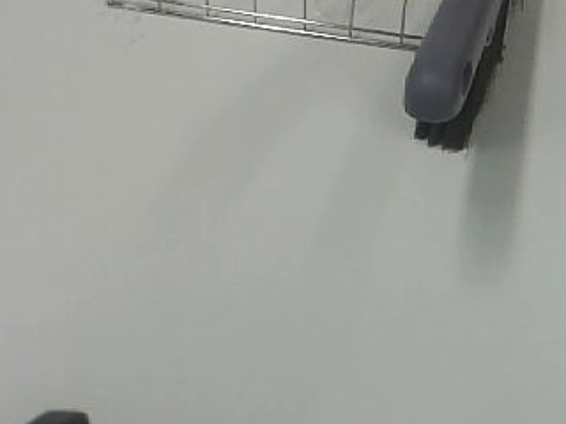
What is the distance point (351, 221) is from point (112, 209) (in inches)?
5.44

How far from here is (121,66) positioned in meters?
0.629

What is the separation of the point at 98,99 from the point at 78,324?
189 millimetres

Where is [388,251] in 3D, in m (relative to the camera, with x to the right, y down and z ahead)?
(0.060, 0.023, 0.498)

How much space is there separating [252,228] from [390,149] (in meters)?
0.112

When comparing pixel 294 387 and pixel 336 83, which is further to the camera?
pixel 336 83

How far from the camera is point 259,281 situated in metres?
0.484

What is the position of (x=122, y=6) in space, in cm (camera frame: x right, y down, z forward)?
(-11.8, -15.3, 68.4)

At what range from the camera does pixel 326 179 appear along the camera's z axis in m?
0.544

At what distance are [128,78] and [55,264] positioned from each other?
172mm

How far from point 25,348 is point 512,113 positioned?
0.340 meters

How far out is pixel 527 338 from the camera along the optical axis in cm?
45.2

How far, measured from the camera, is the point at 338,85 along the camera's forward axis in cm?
61.5

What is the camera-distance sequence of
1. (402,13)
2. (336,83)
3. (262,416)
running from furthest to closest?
1. (402,13)
2. (336,83)
3. (262,416)

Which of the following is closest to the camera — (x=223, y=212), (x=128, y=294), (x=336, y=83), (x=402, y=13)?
(x=128, y=294)

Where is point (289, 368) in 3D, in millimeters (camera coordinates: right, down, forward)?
(3, 78, 442)

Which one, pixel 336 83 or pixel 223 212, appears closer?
pixel 223 212

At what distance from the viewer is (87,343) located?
1.500 ft

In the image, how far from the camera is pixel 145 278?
48.8 centimetres

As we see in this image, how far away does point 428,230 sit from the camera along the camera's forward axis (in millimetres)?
510

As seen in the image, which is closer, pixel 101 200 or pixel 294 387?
pixel 294 387

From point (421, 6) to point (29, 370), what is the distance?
0.411 meters

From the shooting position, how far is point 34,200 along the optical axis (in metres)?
0.532
